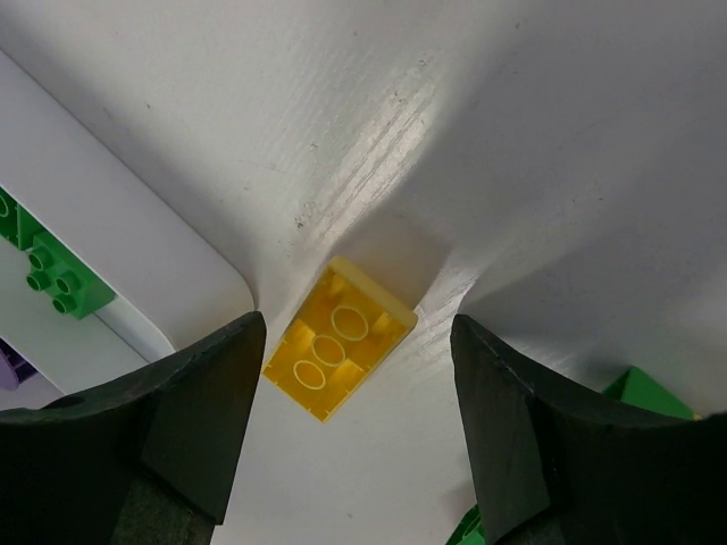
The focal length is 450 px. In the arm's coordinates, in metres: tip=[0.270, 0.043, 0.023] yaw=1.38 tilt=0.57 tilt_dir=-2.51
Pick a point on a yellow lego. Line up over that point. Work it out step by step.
Yellow lego: pixel (349, 323)
Where the gripper would land: (357, 325)
Error right in the picture ≈ -0.001 m
Error up in the picture ≈ 0.002 m
Picture right, in the arm's axes = (cos(yaw), sin(yaw)) = (cos(1.38), sin(1.38)) = (0.190, 0.982)
Picture up, in the arm's axes = (-sin(yaw), cos(yaw)) = (-0.982, 0.190)
Move = error right * picture right + error up * picture up = -0.001 * (0.190, 0.982) + 0.002 * (-0.982, 0.190) = (-0.002, -0.001) m
New position = tip + move = (0.270, 0.043) + (-0.002, -0.001) = (0.268, 0.042) m
Distance to move = sqrt((-0.002)^2 + (-0.001)^2) = 0.002 m
Lined up already (within 0.02 m)? 0.002 < 0.02, so yes
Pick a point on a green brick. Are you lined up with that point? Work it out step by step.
Green brick: pixel (59, 275)
Where the gripper would land: (357, 325)
Error right in the picture ≈ -0.142 m
Error up in the picture ≈ -0.008 m, ignoring height (the point only appears above the landing spot because of the viewpoint)
Picture right, in the arm's axes = (cos(yaw), sin(yaw)) = (cos(1.38), sin(1.38)) = (0.190, 0.982)
Picture up, in the arm's axes = (-sin(yaw), cos(yaw)) = (-0.982, 0.190)
Move = error right * picture right + error up * picture up = -0.142 * (0.190, 0.982) + (-0.008) * (-0.982, 0.190) = (-0.019, -0.141) m
New position = tip + move = (0.270, 0.043) + (-0.019, -0.141) = (0.251, -0.098) m
Distance to move = sqrt((-0.019)^2 + (-0.141)^2) = 0.142 m
Lined up (within 0.02 m)? 0.142 >= 0.02, so no
